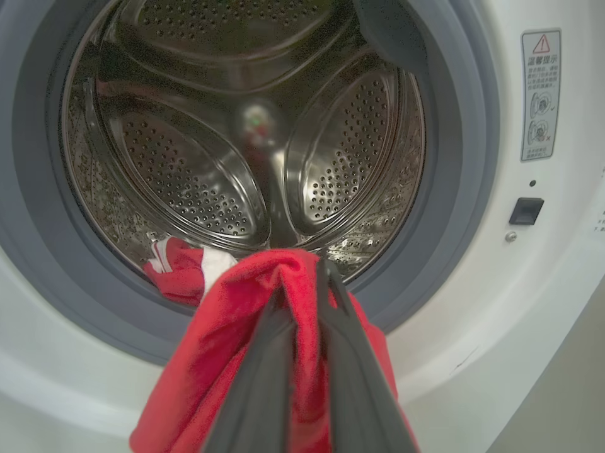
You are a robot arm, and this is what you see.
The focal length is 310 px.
the point at x=12, y=241 depth (from camera) = 7 in
closer to viewer the point at x=466, y=257 vs the point at x=600, y=372 = the point at x=466, y=257
distance the point at x=389, y=296 to the point at x=571, y=162 = 6 in
camera depth of the point at x=568, y=425 = 21 in
